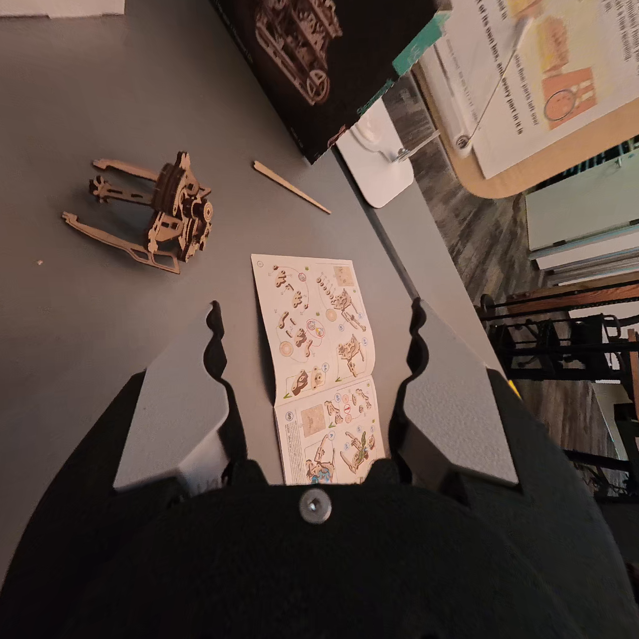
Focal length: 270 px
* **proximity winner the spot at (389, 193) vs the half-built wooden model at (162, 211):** The half-built wooden model at (162, 211)
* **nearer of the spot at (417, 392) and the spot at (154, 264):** The spot at (417, 392)
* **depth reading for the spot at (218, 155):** 25.6 cm
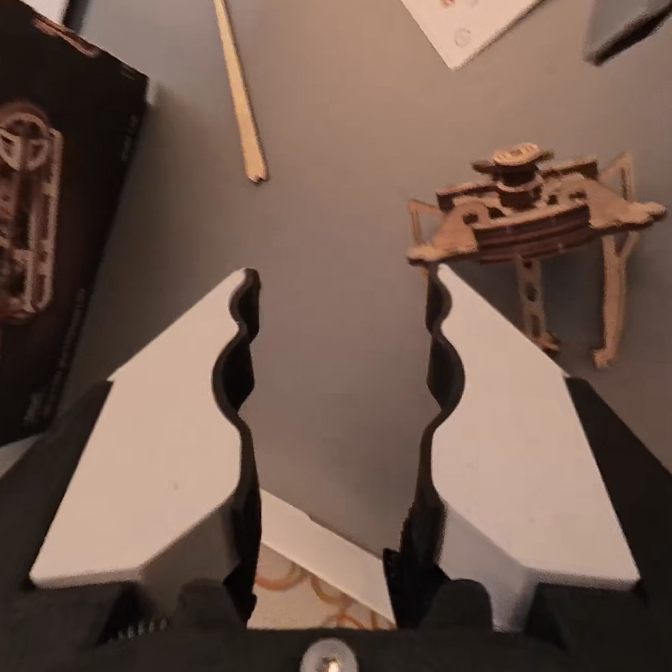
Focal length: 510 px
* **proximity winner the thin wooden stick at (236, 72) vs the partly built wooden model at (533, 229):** The partly built wooden model
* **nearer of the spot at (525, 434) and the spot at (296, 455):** The spot at (525, 434)
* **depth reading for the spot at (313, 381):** 24.0 cm
